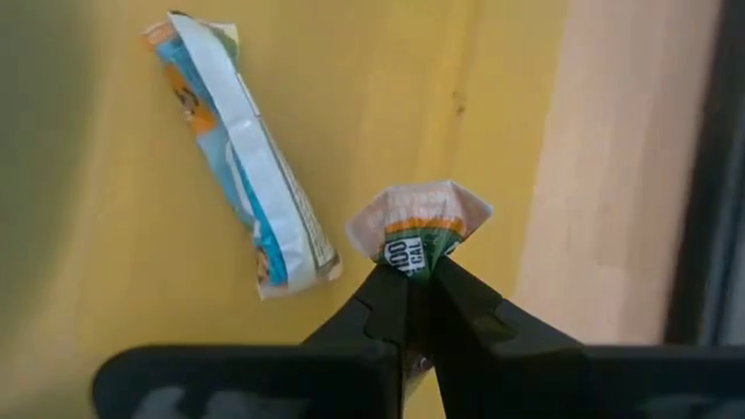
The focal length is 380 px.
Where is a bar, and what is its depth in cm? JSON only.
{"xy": [420, 221], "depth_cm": 9.2}
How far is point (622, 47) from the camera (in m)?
0.206
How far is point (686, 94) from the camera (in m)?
0.213
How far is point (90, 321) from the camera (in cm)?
17.5
